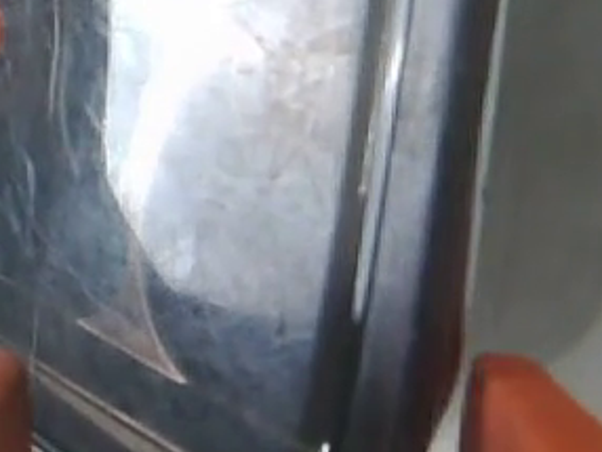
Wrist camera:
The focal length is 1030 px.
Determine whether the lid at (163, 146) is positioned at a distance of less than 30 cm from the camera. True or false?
True
